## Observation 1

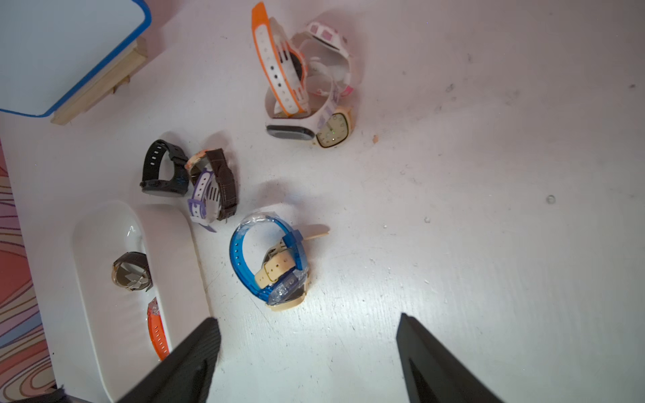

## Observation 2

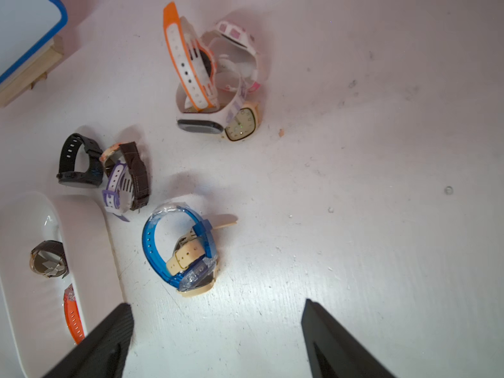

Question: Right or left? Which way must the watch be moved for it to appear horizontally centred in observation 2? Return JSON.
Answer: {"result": "right"}

